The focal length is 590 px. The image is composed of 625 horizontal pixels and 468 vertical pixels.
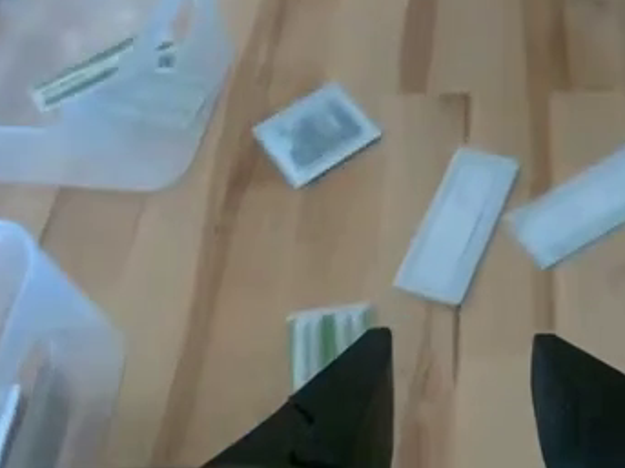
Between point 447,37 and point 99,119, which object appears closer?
point 99,119

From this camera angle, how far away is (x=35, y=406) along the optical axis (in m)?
0.235

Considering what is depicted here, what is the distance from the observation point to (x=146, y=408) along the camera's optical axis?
281 millimetres

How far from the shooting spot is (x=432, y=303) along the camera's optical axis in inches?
10.65

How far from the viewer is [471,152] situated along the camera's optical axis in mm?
308

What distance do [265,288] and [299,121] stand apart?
0.345 ft

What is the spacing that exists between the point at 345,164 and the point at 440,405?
0.141 metres

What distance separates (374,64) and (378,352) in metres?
0.291

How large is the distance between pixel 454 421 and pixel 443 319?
0.153 ft

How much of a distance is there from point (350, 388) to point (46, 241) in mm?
305

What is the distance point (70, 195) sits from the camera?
360 millimetres

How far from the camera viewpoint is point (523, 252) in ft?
0.890

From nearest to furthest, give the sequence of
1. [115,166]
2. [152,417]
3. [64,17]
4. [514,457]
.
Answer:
[514,457], [152,417], [115,166], [64,17]

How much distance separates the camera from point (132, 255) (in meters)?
0.328

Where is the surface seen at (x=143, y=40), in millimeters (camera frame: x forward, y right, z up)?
(291, -76, 89)

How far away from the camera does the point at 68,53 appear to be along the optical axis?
42.4 centimetres

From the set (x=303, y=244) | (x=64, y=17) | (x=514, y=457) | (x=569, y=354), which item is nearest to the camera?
(x=569, y=354)

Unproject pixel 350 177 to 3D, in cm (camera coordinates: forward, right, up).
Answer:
(31.9, 2.2, 3.0)

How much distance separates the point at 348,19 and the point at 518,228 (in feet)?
0.615

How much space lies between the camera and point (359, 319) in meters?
0.276

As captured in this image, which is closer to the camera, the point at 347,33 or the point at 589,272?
the point at 589,272

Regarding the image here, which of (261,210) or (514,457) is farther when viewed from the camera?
(261,210)

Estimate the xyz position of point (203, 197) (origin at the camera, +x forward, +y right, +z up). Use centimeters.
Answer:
(33.6, -5.7, 2.0)
